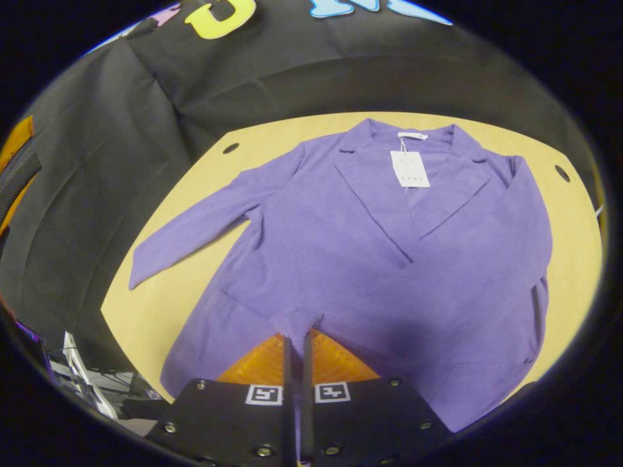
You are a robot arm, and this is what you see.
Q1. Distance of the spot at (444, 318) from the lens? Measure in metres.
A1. 0.128 m, roughly.

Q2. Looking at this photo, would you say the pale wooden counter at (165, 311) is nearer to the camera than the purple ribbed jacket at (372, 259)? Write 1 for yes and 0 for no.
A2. 0

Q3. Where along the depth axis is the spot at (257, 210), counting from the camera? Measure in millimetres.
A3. Roughly 257 mm from the viewpoint.

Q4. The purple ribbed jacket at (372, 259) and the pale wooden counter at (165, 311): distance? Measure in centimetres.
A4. Around 26.0 cm.

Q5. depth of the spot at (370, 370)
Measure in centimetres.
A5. I'd estimate 8.1 cm.

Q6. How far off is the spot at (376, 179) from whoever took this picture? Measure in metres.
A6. About 0.239 m from the camera.

